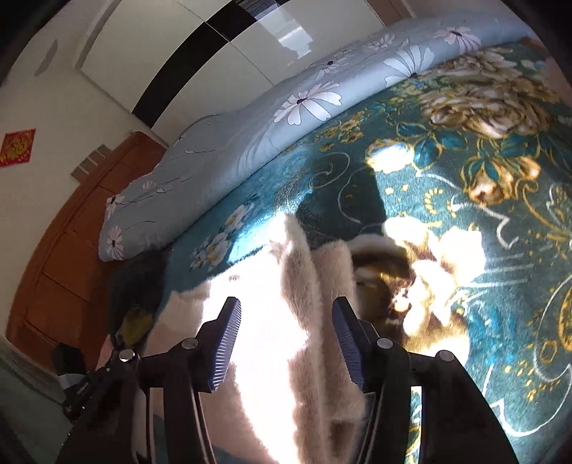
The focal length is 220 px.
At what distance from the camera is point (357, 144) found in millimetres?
311

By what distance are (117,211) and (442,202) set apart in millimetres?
1160

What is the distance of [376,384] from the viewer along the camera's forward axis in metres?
0.060

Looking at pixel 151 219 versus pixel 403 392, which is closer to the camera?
pixel 403 392

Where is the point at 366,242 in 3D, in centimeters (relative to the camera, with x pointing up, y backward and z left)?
(0.4, -21.0, -8.2)

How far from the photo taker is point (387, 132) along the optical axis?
27.7 cm

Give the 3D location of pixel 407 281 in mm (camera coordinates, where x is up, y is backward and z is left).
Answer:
(-29, -159, -100)

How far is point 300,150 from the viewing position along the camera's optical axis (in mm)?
429

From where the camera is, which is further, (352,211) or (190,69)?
(190,69)

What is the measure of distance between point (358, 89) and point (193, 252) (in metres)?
0.555

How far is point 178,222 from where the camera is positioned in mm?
660

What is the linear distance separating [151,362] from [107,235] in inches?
42.04

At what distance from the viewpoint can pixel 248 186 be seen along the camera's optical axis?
1.673 ft

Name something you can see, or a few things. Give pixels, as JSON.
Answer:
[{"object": "sweater", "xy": [272, 357]}]

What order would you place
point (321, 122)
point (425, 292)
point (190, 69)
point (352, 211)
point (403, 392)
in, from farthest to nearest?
1. point (190, 69)
2. point (321, 122)
3. point (352, 211)
4. point (425, 292)
5. point (403, 392)

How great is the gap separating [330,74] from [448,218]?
57.5cm

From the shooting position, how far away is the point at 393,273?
0.565 ft

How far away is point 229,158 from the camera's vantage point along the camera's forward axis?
576 millimetres
